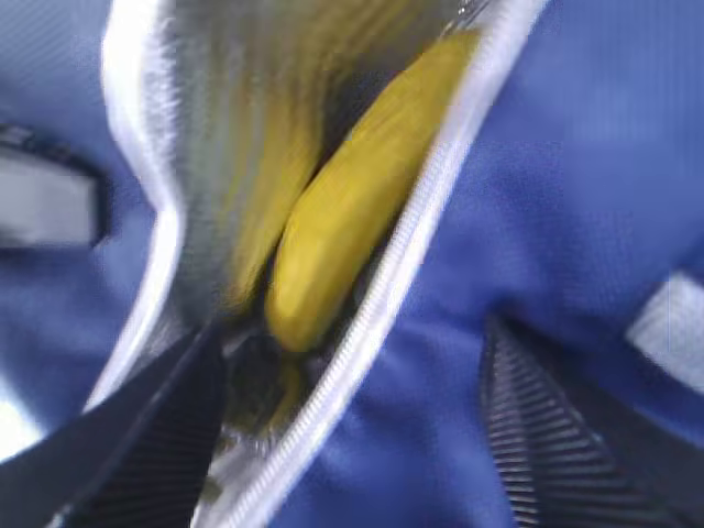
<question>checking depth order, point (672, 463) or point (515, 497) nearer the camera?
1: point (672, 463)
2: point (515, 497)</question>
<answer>1: point (672, 463)</answer>
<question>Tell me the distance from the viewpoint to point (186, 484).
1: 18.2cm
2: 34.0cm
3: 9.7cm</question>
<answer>3: 9.7cm</answer>
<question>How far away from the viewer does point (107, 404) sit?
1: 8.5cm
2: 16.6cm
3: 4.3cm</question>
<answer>1: 8.5cm</answer>
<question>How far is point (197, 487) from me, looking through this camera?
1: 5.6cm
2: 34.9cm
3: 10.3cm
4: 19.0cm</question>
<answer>3: 10.3cm</answer>
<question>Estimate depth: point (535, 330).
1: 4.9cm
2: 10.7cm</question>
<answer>2: 10.7cm</answer>
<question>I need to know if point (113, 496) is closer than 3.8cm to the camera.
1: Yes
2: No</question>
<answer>2: No</answer>
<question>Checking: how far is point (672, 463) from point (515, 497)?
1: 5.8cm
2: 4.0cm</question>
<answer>2: 4.0cm</answer>
